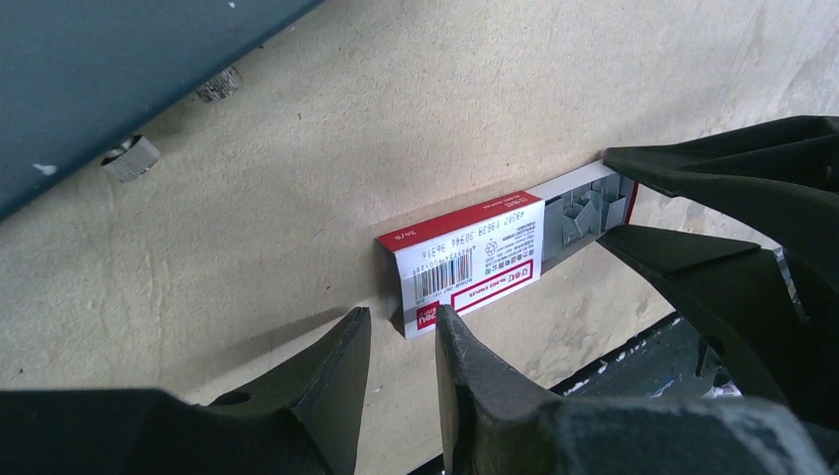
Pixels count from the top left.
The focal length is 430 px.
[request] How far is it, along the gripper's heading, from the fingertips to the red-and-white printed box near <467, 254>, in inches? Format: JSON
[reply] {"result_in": 0.8}
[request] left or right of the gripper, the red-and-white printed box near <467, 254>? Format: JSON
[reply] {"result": "right"}
